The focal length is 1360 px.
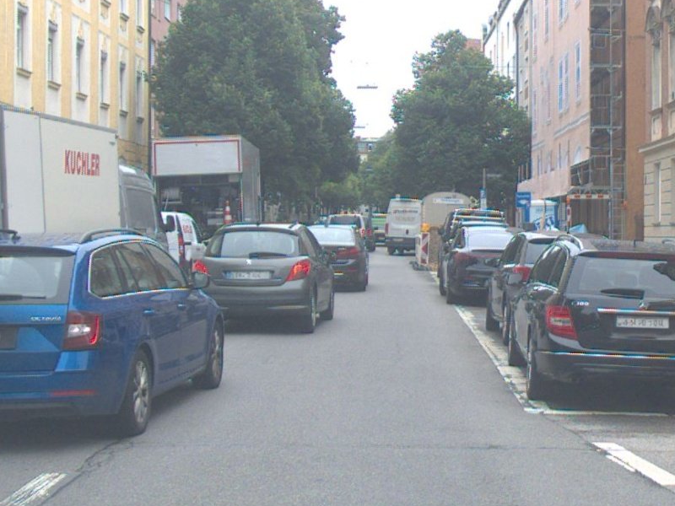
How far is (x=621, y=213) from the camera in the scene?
4810 cm

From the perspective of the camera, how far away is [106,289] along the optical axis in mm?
10071

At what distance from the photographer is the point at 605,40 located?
169ft

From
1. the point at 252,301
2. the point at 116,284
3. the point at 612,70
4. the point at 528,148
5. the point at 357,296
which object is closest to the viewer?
the point at 116,284

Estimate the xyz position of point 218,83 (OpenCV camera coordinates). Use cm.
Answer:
(-480, -658, 5599)

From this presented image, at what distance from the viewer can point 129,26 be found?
191 feet

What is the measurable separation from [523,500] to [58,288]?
346cm

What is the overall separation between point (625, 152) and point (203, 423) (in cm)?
3799

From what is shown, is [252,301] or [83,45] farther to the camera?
[83,45]

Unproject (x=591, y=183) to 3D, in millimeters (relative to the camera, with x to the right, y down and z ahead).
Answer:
(8853, -2312, 46942)

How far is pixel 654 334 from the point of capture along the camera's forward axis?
449 inches

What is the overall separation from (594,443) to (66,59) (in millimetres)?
39827

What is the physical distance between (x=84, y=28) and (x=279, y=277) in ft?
111

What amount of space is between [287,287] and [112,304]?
8725 mm

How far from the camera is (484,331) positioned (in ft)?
64.4

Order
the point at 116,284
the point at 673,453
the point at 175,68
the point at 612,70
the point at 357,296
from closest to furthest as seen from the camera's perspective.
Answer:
1. the point at 673,453
2. the point at 116,284
3. the point at 357,296
4. the point at 612,70
5. the point at 175,68

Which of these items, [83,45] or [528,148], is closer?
[83,45]

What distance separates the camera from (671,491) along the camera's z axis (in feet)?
26.2

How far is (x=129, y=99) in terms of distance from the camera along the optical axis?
58.4m

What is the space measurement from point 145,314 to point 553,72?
4805 cm

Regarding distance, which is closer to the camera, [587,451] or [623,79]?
[587,451]

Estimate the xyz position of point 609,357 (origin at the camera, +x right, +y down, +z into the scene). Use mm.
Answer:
(2301, 846, 11400)

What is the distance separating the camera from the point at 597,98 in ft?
179
